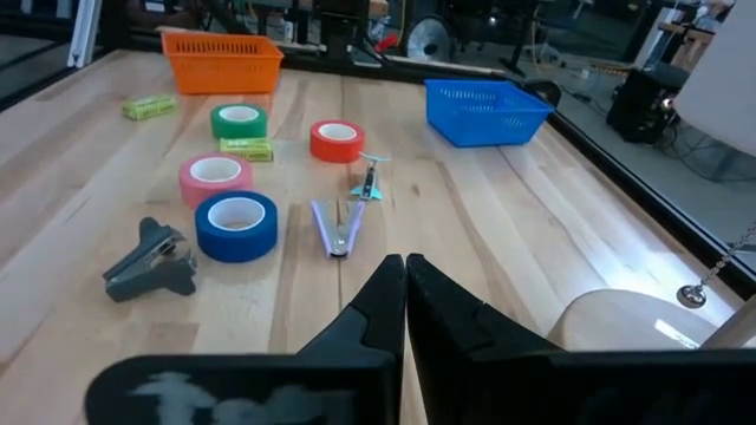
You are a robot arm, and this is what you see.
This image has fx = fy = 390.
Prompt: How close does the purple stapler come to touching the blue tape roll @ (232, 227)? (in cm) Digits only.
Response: 3.1

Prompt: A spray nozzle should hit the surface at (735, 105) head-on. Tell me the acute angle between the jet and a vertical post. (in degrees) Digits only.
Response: 68

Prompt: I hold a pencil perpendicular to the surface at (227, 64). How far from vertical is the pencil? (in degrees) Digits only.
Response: 84

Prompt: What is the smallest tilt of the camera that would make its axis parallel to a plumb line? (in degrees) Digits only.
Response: 54

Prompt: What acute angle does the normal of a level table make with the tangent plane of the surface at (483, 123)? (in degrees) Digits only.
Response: 0

